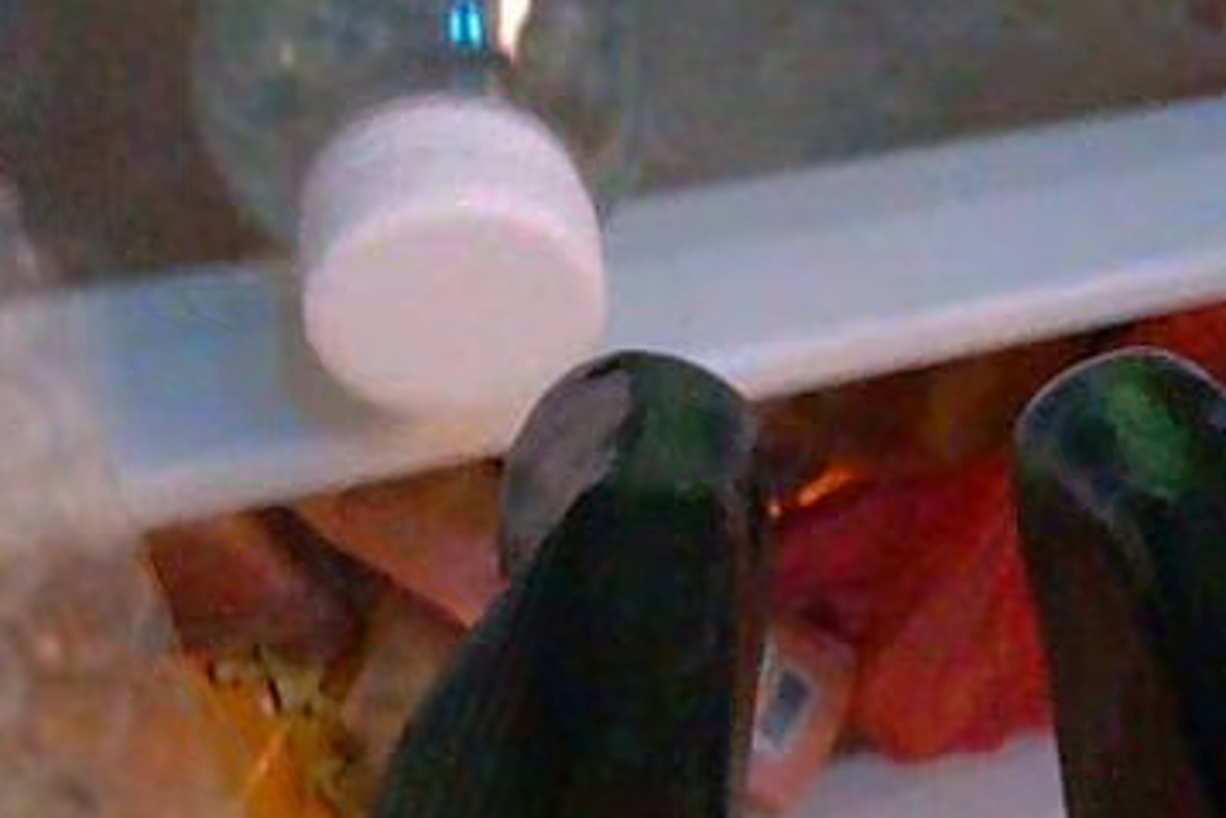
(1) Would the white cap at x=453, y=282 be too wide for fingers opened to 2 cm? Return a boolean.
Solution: true
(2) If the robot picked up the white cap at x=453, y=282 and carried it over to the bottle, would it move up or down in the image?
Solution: up
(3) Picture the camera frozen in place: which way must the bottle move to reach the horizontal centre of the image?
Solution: right
